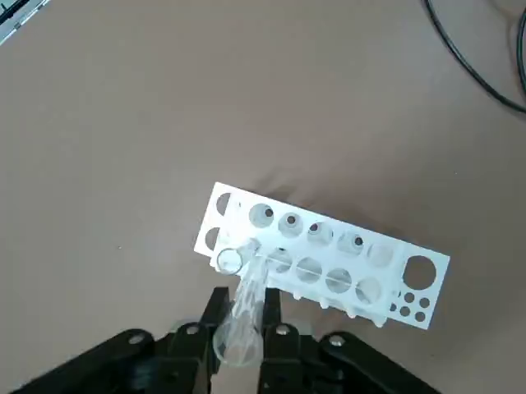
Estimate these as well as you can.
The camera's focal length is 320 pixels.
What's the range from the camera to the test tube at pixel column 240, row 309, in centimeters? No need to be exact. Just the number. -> 13
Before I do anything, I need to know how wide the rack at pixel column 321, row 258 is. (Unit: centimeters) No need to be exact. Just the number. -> 8
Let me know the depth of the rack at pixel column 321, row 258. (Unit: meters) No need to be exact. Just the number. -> 0.29
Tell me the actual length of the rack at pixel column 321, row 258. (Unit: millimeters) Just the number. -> 223
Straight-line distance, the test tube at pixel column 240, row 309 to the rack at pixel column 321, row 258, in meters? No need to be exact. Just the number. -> 0.17
